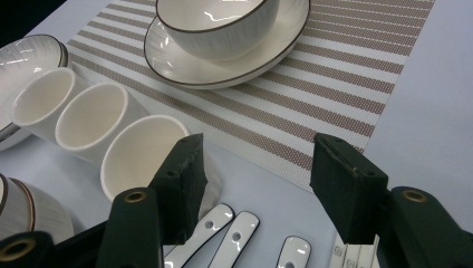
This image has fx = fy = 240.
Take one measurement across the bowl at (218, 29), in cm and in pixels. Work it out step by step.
Real size: about 8.8 cm
Edge pixels: (166, 30), (269, 30)
Apparent size = 269 - 166 = 103 px
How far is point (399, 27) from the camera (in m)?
0.231
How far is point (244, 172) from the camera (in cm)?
20.1
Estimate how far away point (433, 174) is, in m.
0.164
